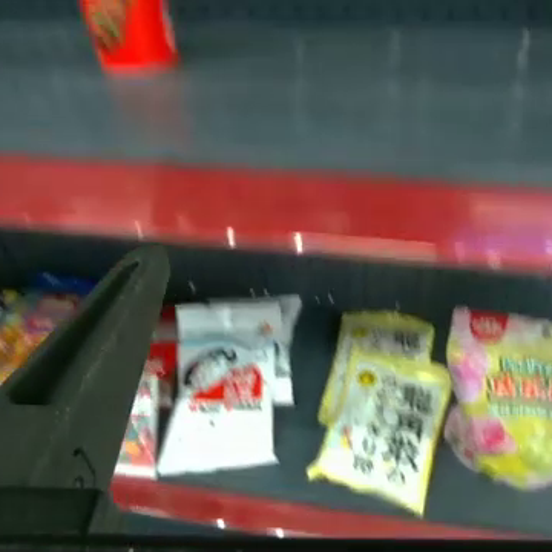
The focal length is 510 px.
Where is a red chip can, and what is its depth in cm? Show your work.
Location: (129, 23)
Edges: (91, 36), (174, 36)
Size in pixels = 174 - 91 = 83 px
Real size ≈ 6.2 cm
Distance from the camera = focal length × real size / size in pixels = 510 × 6.2 / 83 = 38.1 cm
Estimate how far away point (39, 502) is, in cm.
6.4
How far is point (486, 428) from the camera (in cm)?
55.0
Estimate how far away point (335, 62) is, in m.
0.423
